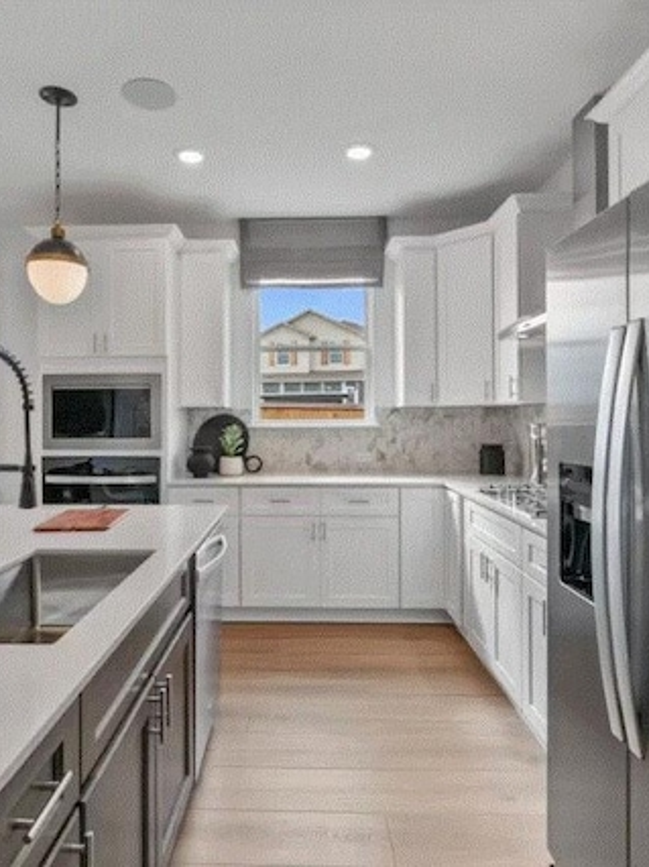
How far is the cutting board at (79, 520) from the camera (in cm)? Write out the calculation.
Edge pixels: (33, 530), (126, 509)
True size ≈ 36.3 cm
Size in pixels = √((126 − 33)² + (530 − 509)²) = 95 px
Focal length ≈ 640 px
Distance = focal length × true size / size in pixels = 640 × 36.3 / 95 = 244.5 cm
